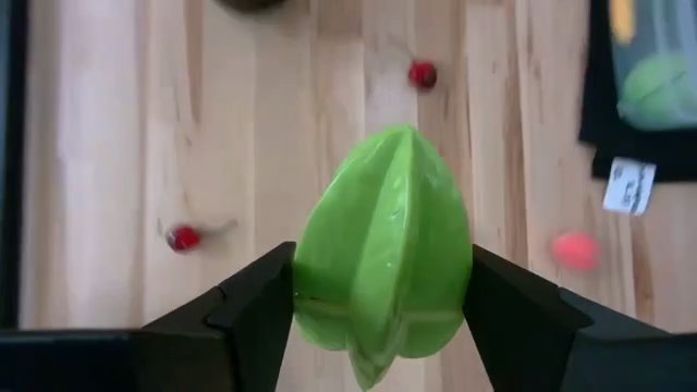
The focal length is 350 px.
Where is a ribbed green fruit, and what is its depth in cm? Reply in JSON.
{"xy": [383, 245], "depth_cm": 8.5}
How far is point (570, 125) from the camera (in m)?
0.300
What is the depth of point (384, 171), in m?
0.087
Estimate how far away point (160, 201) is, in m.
0.286
